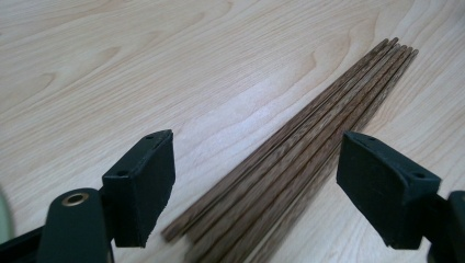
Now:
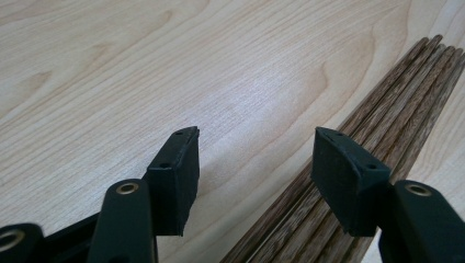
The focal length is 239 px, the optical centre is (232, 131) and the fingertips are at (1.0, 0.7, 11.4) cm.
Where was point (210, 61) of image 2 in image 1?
[231, 46]
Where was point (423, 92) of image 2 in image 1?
[383, 72]
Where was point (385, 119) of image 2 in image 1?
[355, 87]
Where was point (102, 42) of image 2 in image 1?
[155, 29]
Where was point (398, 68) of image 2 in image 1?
[366, 56]
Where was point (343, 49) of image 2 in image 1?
[327, 44]
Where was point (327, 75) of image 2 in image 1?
[315, 59]
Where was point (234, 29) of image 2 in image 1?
[248, 26]
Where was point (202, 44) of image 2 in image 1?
[226, 35]
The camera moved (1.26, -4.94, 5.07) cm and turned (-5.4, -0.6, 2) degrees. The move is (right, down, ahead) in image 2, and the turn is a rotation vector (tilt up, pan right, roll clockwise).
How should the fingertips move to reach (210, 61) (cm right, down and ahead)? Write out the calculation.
Match in image 1: (231, 46)
Lens distortion: small
Corrected for the turn = (231, 46) rotated by (5.4, 0.6, -2) degrees = (230, 20)
Shift in y = 20 - 61 = -41 px
Pixels from centre = 20 - 131 = -111 px
Depth = (focal length * move down - pixels from centre * move ahead) / shift = (239 * (-4.94) - (-111) * 5.07) / (-41) = (-1180.66 - (-562.77)) / (-41) = -617.89 / (-41) = 15.1 cm
Right of the camera = (x - centre x) * depth / focal length = (210 - 232) * 15.1 / 239 = -1.4 cm
Down from the camera = (y - centre y) * depth / focal length = (61 - 131) * 15.1 / 239 = -4.4 cm
From the fingertips = (right, down, depth) - fingertips = (-1.4, -4.4, 15.1) - (1.0, 0.7, 11.4) = (-2.4, -5.1, 3.7) cm
Is that point where the fingertips would close? no
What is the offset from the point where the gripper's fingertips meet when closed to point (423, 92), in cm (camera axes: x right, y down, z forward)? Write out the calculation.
Match in image 1: (383, 72)
Lens distortion: small
Corrected for the turn = (383, 72) rotated by (5.4, 0.6, -2) degrees = (388, 41)
Shift in y = 41 - 92 = -51 px
Pixels from centre = 41 - 131 = -90 px
Depth = (focal length * move down - pixels from centre * move ahead) / shift = (239 * (-4.94) - (-90) * 5.07) / (-51) = (-1180.66 - (-456.3)) / (-51) = -724.36 / (-51) = 14.2 cm
Right of the camera: about 11.5 cm
Down from the camera: about -2.4 cm
From the fingertips = (right, down, depth) - fingertips = (11.5, -2.4, 14.2) - (1.0, 0.7, 11.4) = (10.5, -3.1, 2.8) cm
Is that point where the fingertips would close? no
